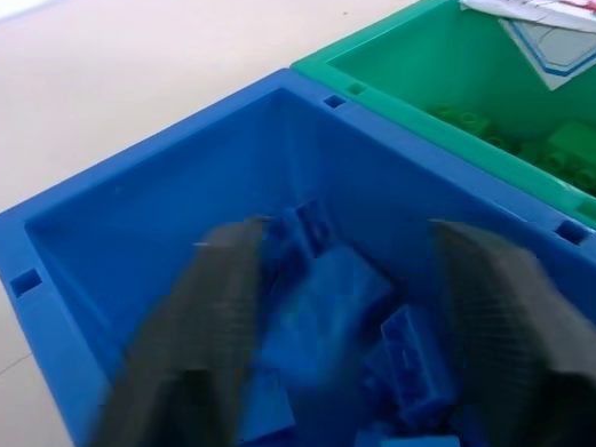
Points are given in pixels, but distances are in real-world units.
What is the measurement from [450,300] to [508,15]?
0.580ft

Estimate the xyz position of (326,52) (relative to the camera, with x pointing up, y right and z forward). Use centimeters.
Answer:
(7.3, 1.2, 18.8)

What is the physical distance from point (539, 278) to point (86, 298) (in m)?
0.144

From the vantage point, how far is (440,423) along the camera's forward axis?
14.0cm

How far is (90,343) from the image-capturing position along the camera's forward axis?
11.5 centimetres

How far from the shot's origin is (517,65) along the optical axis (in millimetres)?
221

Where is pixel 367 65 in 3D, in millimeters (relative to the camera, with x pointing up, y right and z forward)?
(71, 31, 198)

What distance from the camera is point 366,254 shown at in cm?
19.2

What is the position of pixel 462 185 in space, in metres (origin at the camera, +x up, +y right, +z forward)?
(0.011, 0.046, 0.125)

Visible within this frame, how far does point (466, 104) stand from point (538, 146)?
44 mm

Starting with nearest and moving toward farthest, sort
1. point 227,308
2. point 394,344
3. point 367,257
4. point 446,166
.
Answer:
point 227,308, point 446,166, point 394,344, point 367,257

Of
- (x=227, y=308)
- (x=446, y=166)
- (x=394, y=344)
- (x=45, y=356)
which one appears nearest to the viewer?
(x=227, y=308)

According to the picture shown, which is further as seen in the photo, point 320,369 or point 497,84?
point 497,84

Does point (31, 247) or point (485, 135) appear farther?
point (485, 135)

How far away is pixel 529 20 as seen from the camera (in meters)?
0.206

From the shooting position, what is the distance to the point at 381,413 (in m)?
0.155

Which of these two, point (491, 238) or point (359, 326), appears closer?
point (491, 238)

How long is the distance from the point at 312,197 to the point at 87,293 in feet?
0.313

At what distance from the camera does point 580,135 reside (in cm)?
20.4

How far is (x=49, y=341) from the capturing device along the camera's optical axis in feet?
0.364

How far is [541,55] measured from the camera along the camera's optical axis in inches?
8.26
